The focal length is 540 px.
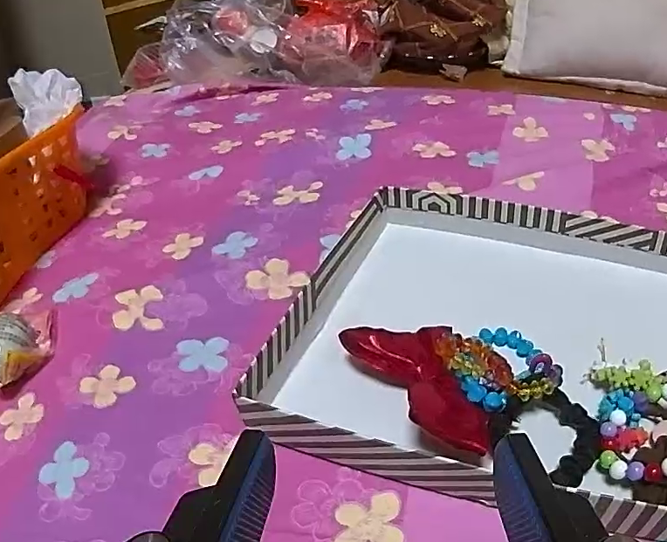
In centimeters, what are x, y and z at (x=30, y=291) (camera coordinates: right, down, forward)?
(-28.6, 1.4, 45.0)

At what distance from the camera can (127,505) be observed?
26.6 centimetres

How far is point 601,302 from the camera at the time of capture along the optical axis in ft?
1.11

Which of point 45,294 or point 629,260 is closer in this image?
point 629,260

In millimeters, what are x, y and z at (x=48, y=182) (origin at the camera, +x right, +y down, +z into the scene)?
(-285, -92, 481)

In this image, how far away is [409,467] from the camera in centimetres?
24.2

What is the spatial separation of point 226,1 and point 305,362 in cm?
84.2

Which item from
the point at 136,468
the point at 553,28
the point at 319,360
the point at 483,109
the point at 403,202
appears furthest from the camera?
the point at 553,28

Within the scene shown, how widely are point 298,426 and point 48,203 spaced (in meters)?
0.39

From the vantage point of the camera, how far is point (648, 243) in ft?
1.14

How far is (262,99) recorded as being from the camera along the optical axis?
30.06 inches

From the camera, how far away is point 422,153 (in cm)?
55.3

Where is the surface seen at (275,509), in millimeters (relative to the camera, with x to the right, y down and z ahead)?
(-32, 121, 257)

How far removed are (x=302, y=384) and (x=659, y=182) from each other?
401 millimetres

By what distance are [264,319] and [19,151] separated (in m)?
0.29

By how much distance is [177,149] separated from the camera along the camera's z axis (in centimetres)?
63.3

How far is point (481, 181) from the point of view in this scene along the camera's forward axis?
493 millimetres

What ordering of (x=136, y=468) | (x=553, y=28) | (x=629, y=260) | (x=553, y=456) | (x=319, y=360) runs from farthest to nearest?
1. (x=553, y=28)
2. (x=629, y=260)
3. (x=319, y=360)
4. (x=136, y=468)
5. (x=553, y=456)

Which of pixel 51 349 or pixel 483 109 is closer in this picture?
pixel 51 349

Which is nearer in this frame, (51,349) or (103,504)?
(103,504)

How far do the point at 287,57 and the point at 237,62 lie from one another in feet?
0.28

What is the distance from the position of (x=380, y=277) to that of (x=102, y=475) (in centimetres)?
23.4

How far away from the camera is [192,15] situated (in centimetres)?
82.7
